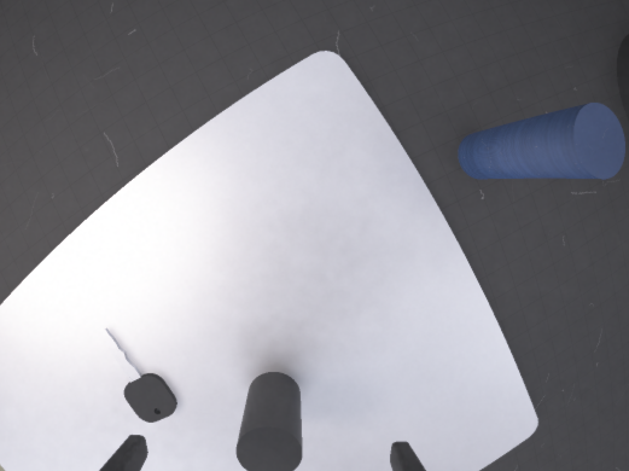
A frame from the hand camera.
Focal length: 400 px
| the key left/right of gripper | left |
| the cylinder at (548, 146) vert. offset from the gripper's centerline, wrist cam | 10.8 cm up |
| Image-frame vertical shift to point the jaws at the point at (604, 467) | down |
